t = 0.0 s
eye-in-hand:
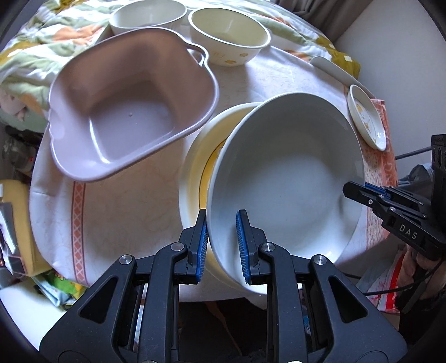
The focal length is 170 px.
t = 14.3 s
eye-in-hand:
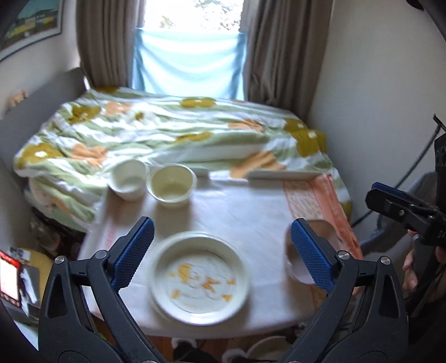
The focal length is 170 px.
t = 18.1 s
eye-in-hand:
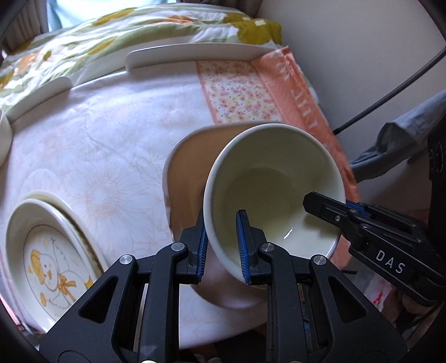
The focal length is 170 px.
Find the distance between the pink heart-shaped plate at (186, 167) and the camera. Around 12.0 cm
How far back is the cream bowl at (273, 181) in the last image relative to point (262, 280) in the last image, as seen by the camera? Around 8.9 cm
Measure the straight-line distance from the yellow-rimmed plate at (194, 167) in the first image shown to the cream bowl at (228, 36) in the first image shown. Around 22.7 cm
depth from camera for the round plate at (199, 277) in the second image Around 27.3 cm
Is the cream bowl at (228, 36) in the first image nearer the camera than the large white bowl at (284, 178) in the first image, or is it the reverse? The large white bowl
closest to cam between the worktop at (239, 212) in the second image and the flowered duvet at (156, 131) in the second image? The worktop
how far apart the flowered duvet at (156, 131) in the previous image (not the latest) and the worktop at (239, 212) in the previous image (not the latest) Around 72.3 cm
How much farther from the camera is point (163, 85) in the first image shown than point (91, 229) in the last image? 3.7 cm
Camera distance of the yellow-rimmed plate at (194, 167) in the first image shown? Around 14.2 cm
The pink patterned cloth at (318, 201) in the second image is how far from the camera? Around 46.4 cm
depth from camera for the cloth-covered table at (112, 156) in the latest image Around 17.0 cm
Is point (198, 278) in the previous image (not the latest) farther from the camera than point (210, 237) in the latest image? Yes
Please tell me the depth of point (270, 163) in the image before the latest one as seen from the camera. Around 82.2 cm
